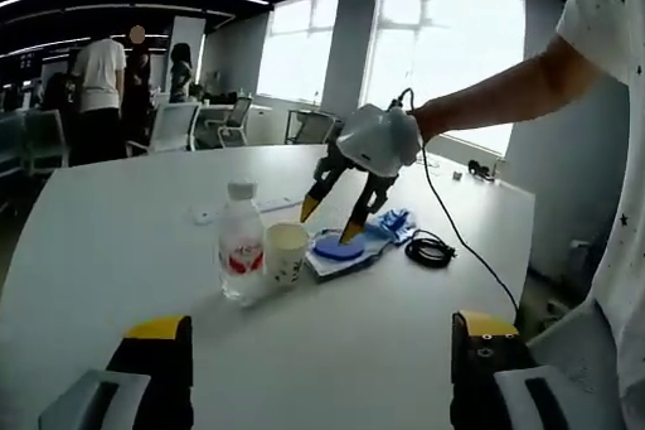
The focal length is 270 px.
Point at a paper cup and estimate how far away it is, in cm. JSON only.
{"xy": [287, 254], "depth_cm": 37.0}
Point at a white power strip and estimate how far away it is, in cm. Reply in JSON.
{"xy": [279, 203], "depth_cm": 68.0}
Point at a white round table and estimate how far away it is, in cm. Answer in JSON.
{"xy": [101, 241], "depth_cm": 37.6}
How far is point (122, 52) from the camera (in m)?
1.36
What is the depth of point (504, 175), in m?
1.97
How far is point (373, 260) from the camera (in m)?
0.50
